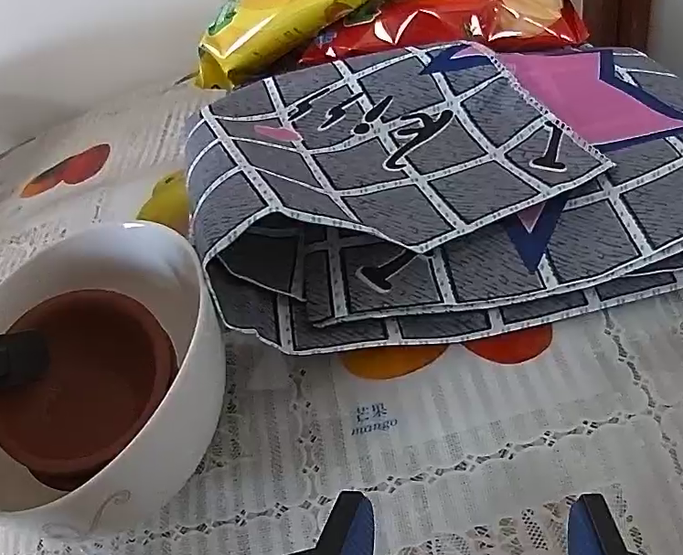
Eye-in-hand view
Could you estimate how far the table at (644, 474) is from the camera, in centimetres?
16 cm

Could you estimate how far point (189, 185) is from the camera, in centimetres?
24 cm

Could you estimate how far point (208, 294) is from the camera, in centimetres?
18 cm

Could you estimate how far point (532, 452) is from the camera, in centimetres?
17 cm

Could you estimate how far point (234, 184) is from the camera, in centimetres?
20 cm

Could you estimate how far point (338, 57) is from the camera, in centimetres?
39 cm

